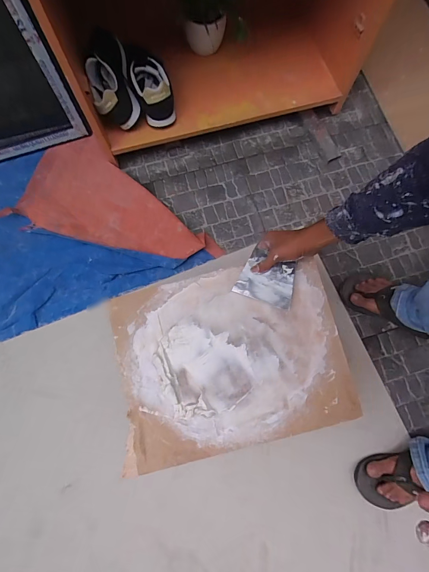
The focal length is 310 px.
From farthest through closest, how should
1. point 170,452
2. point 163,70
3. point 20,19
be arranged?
point 163,70 > point 20,19 > point 170,452

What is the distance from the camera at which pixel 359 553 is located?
0.671 meters

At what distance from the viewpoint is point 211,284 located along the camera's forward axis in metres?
0.589

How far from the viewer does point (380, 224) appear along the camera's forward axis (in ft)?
1.350

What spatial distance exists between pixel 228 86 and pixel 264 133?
0.585 feet

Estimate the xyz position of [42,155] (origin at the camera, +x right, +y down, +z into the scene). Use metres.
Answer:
(-0.514, -0.391, 0.919)

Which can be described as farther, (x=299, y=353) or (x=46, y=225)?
(x=46, y=225)

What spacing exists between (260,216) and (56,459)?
0.795 metres

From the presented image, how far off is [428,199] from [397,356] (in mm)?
570

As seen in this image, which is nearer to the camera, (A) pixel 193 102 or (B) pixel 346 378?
(B) pixel 346 378

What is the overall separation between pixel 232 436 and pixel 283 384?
5.15 inches

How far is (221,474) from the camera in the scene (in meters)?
0.740

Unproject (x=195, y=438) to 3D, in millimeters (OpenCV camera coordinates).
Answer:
(-35, 278, 558)

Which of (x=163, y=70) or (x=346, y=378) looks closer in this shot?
(x=346, y=378)

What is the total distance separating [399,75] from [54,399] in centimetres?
133.7

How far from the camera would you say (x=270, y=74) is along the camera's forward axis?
35.72 inches

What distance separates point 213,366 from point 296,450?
0.352 metres

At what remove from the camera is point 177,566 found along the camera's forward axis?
672 mm

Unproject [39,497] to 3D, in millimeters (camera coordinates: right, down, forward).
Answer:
(-389, 471, 683)

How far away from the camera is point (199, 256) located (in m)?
0.834

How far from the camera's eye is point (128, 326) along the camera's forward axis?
0.588 meters

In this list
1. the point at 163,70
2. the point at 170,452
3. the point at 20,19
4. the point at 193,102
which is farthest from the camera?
the point at 193,102

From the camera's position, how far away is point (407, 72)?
936mm
